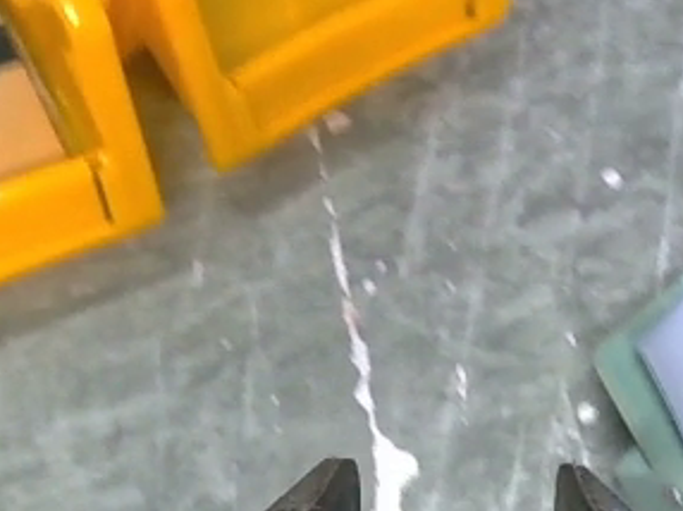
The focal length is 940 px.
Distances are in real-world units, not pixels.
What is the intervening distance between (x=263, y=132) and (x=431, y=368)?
0.332 ft

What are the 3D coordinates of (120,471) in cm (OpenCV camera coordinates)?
(-6.9, 6.9, 30.1)

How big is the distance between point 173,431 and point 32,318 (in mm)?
55

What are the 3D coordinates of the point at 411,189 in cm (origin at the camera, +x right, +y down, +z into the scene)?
(2.6, -2.3, 34.6)

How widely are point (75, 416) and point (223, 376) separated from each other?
0.156 feet

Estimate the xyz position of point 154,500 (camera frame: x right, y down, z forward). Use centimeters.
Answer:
(-6.0, 7.9, 30.2)

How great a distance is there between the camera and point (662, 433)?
33.2cm

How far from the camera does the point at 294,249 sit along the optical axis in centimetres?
33.1

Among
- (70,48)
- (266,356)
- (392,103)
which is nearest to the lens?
(70,48)

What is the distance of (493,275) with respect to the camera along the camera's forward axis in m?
0.347

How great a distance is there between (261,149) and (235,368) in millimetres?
73

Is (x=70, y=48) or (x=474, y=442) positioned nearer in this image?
(x=70, y=48)

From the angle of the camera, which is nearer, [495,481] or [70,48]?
[70,48]

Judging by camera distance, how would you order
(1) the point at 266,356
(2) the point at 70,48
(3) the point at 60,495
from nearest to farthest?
(2) the point at 70,48 → (3) the point at 60,495 → (1) the point at 266,356

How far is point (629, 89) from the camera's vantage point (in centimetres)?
38.0

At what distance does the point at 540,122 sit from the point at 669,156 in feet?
0.195

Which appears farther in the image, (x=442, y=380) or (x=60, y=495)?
(x=442, y=380)

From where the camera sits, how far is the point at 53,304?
307mm

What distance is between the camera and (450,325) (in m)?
0.339

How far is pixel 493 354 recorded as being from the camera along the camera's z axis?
34.1 cm

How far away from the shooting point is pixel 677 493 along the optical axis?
0.330m

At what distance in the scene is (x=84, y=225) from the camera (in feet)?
0.924

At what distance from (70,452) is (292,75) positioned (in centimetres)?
13.6
